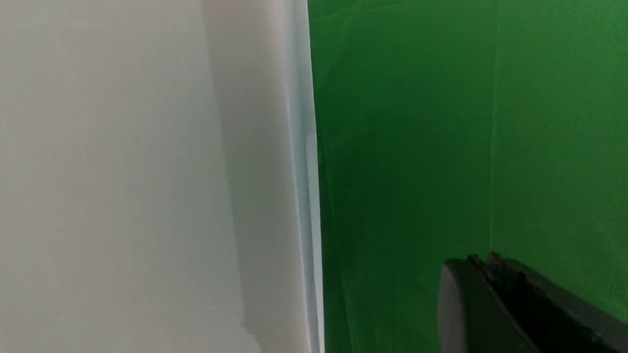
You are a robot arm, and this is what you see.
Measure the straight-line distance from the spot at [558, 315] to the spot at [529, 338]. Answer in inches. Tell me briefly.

Estimated: 0.5 in.

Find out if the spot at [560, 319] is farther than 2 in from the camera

Yes.

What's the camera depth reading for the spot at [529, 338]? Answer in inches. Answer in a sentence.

I'd say 3.3 in.

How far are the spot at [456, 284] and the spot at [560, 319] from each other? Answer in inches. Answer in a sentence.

I get 0.9 in.

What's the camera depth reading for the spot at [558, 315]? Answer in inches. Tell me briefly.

3.6 in.

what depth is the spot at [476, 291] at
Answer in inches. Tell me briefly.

Estimated at 3.9 in.

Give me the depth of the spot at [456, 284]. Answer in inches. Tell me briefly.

4.1 in or so.

